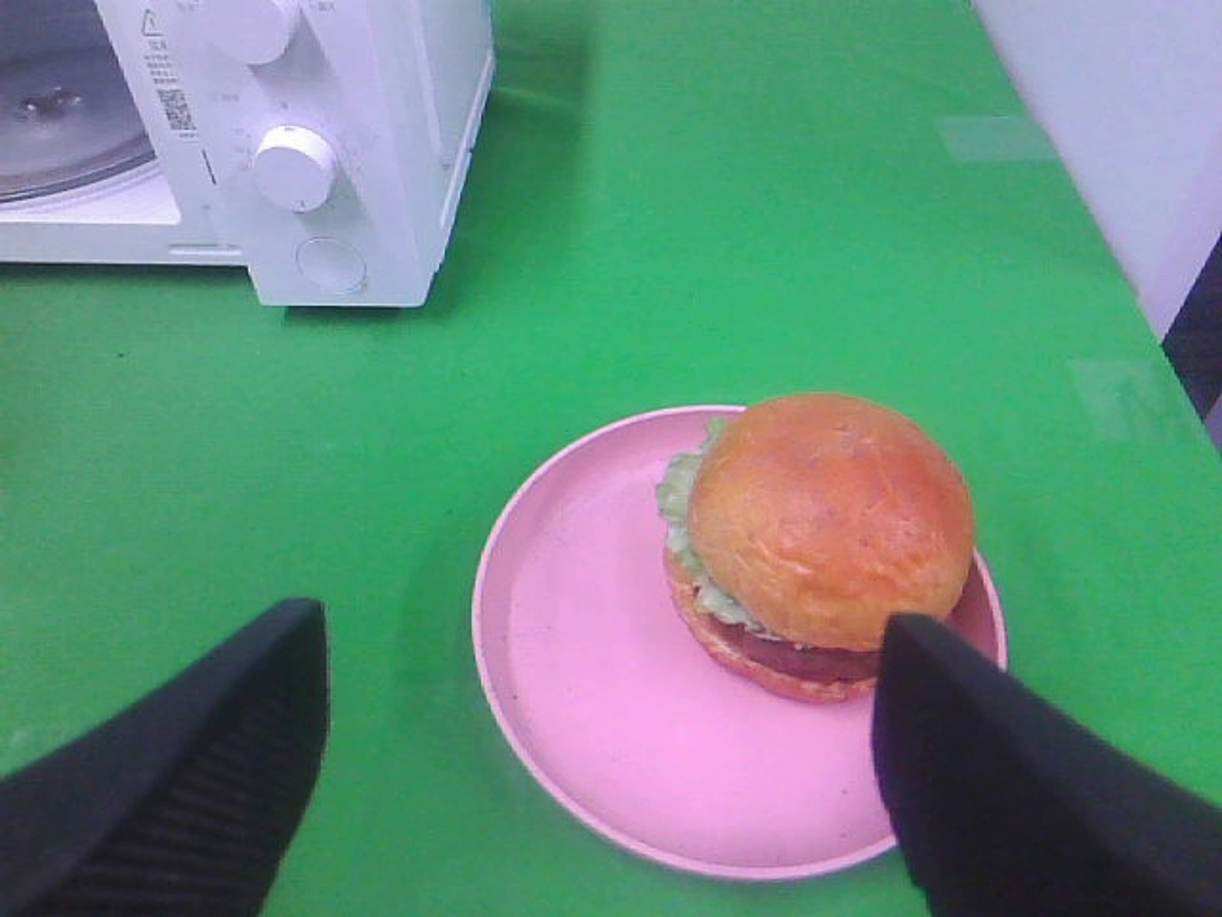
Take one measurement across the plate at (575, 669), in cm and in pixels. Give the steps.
Actual size: about 19.0 cm
Edges: (565, 448), (761, 880)
Size in the image = sqrt((761 - 565)^2 + (880 - 448)^2) = 474 px
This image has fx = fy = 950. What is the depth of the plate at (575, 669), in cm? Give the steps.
Distance from the camera = focal length * actual size / size in the image = 950 * 19.0 / 474 = 38.1 cm
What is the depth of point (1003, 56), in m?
0.724
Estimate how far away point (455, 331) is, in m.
0.526
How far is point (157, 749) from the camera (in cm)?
8.0
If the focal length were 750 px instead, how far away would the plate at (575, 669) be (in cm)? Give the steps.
Distance from the camera = focal length * actual size / size in the image = 750 * 19.0 / 474 = 30.1 cm
